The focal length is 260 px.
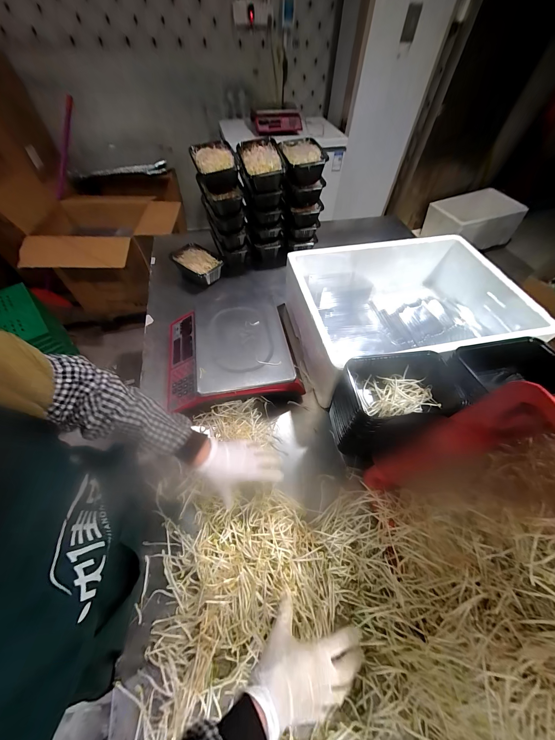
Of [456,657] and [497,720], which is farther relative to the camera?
[456,657]

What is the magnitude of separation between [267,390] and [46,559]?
0.428 metres

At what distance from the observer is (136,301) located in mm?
1700

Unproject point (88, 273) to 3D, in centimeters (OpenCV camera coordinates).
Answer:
(-114.9, -58.4, 155.6)

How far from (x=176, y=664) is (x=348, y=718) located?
268 mm

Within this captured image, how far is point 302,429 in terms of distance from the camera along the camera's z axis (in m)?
0.627

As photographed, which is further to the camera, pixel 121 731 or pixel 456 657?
pixel 121 731

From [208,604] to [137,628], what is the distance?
0.121 meters

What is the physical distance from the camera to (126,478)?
53.1cm

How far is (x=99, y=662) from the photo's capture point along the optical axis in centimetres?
35.6

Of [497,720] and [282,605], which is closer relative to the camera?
[497,720]

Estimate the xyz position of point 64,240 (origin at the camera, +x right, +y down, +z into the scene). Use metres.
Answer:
(-1.112, -0.679, 1.341)

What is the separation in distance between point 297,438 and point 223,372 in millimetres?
234

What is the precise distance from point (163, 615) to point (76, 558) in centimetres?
29.7

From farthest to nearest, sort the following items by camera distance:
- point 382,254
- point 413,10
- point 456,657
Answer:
point 413,10
point 382,254
point 456,657

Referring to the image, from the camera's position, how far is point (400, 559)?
1.500ft

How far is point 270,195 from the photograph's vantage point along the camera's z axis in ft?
2.699

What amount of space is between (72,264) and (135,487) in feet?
4.461

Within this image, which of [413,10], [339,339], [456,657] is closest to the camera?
[456,657]

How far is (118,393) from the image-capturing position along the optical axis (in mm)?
383

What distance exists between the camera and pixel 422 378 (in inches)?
19.09

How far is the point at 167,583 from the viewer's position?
1.488 ft

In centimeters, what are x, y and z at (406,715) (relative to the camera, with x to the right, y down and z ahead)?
(19.2, 51.3, 38.1)
